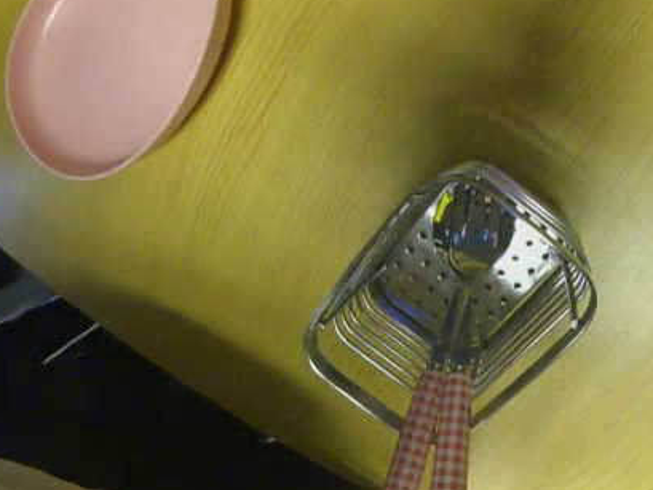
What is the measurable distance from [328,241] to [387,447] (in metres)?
0.160

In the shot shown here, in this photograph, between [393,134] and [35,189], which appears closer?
[393,134]

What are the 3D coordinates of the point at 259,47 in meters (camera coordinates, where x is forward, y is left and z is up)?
(0.283, 0.044, 0.131)

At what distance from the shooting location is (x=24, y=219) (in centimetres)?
40.2

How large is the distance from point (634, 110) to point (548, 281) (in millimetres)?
108

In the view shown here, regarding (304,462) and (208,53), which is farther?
(304,462)

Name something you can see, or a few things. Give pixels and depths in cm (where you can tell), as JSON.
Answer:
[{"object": "pink plate", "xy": [115, 47], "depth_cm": 31.2}, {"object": "spoon bowl", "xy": [473, 233]}, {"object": "wire cutlery holder", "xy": [534, 321]}]

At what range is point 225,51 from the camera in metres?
0.291

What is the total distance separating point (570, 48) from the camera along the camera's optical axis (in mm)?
221

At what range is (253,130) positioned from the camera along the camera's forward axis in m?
0.297

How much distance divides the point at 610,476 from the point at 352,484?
0.187 meters

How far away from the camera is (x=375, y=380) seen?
0.302 m

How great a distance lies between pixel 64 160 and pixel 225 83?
5.57 inches

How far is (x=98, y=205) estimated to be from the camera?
0.360m

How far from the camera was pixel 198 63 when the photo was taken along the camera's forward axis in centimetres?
26.9

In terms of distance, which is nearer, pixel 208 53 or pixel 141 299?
pixel 208 53

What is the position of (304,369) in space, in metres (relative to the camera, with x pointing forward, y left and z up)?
(0.327, 0.016, -0.090)

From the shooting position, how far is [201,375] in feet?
1.197
